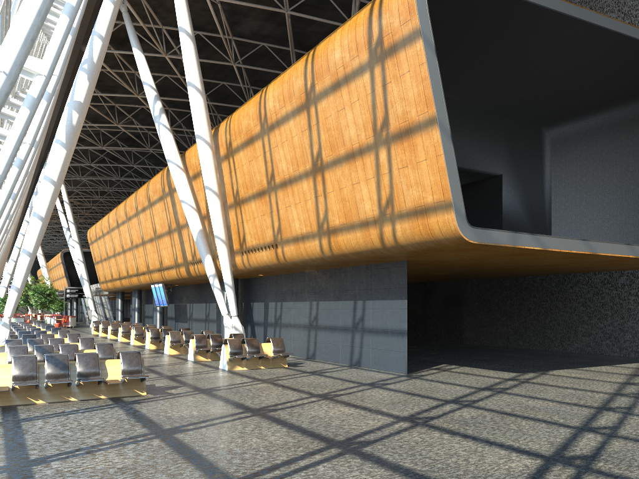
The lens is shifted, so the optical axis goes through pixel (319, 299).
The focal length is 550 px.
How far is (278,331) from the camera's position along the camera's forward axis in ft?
69.5

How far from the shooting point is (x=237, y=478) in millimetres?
5669

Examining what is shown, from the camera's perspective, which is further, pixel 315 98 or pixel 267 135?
pixel 267 135

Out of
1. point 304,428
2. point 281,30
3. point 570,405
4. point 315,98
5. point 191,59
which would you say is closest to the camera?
point 304,428

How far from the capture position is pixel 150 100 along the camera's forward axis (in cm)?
2163

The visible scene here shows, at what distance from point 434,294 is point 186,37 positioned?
685 inches

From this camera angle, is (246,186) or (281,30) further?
(281,30)

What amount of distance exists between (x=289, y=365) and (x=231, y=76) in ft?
92.2

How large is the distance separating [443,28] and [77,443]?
1161 centimetres

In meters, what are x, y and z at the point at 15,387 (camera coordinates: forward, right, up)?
(10.02, -5.54, -1.61)

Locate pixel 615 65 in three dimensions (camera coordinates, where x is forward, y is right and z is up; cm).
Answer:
(1552, 835, 659)

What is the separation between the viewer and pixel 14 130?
17.8 ft

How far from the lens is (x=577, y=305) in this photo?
71.9ft

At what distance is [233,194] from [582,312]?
14.3 m

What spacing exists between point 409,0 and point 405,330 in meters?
7.82

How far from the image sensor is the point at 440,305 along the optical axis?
28.6 m

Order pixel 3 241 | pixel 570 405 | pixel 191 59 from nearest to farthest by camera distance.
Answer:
pixel 570 405 → pixel 3 241 → pixel 191 59

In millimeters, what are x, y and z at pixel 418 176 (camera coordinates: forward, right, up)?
(11113, 1998, 2486)

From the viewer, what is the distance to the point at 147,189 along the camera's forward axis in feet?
90.0

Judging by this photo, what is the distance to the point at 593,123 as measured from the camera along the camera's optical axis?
64.7 feet

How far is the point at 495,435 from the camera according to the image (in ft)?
25.0

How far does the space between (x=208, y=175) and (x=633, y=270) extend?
1557 cm

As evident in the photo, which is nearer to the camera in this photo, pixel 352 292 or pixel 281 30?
pixel 352 292
